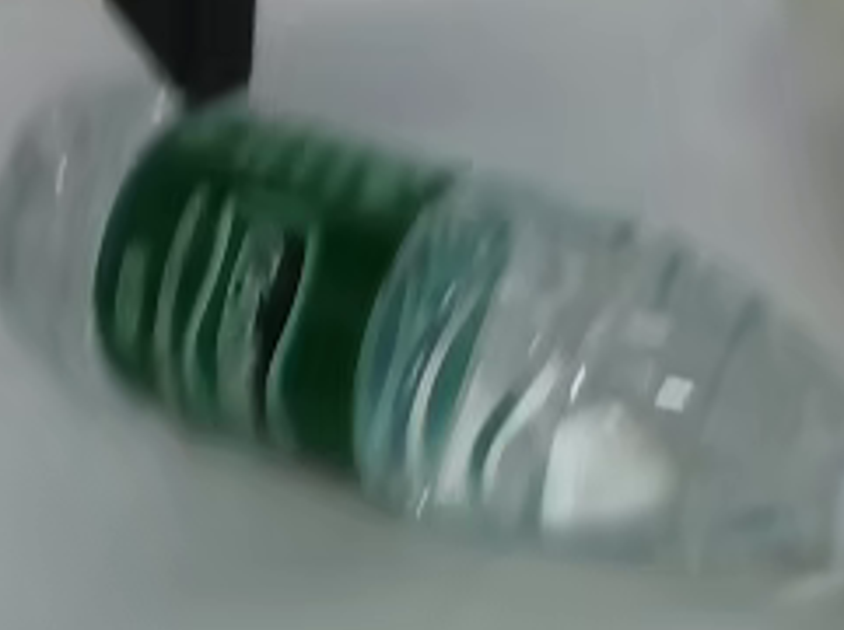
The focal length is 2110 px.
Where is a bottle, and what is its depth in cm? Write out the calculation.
Position in the image: (530, 369)
Endpoints: (434, 523), (540, 193)
Size in the image = sqrt((540 - 434)**2 + (523 - 193)**2) = 347 px
Actual size ~ 5.8 cm
Distance = focal length * actual size / size in the image = 2110 * 5.8 / 347 = 35.3 cm
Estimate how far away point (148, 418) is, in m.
0.404
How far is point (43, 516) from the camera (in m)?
0.389
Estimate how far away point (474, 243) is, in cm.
34.4
